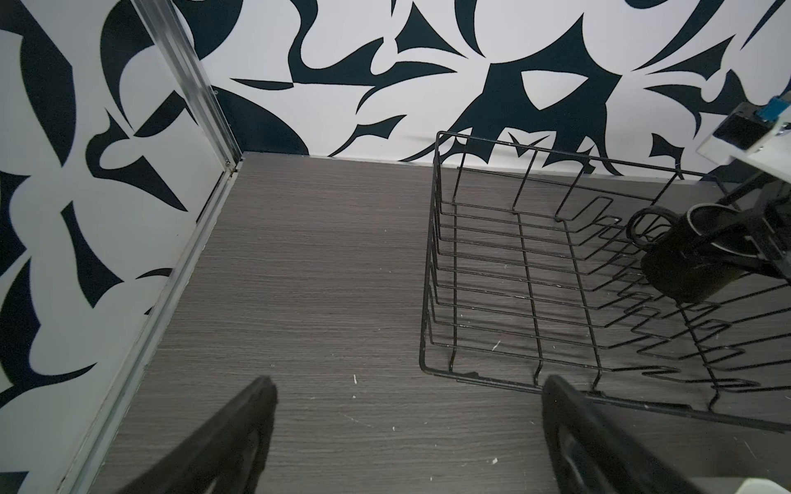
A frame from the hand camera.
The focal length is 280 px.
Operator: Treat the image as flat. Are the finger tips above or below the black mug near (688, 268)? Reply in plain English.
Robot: The finger tips appear below the black mug near (688, 268) in the image.
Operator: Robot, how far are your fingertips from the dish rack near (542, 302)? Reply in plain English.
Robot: Distance from the fingertips to the dish rack near (542, 302): 37.7 cm.
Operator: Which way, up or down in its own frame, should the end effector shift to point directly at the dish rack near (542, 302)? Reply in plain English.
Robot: In gripper coordinates, the vertical direction toward the dish rack near (542, 302) is down.
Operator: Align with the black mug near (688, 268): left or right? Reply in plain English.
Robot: To reach the black mug near (688, 268), the hand has to go right.
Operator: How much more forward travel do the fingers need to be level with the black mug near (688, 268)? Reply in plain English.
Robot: The fingertips would draw level with the black mug near (688, 268) after a forward move of 21.2 cm.
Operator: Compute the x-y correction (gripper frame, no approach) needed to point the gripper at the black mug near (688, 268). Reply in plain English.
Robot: To line the gripper up with the black mug near (688, 268) in its own frame, it should move 33.8 cm to the right and 9.0 cm down.
